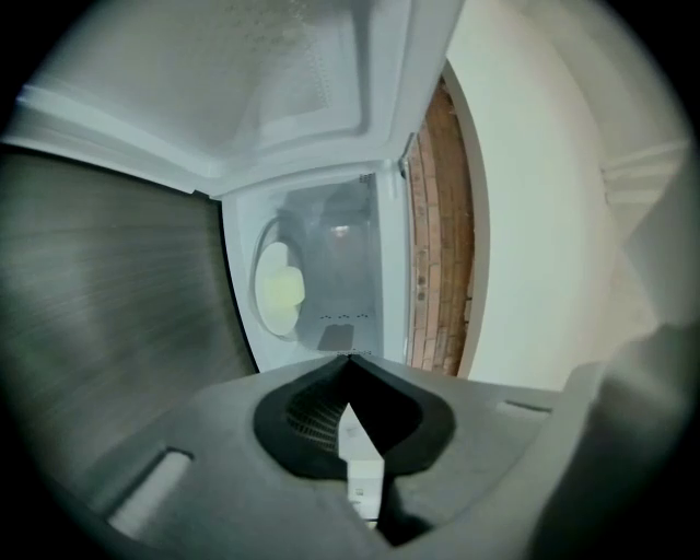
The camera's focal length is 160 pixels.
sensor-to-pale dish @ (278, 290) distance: 243 millimetres
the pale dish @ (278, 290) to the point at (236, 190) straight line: 152 millimetres
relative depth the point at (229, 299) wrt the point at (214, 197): 39 millimetres
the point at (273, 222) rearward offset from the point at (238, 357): 56 millimetres
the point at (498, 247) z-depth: 505 millimetres
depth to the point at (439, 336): 744 millimetres
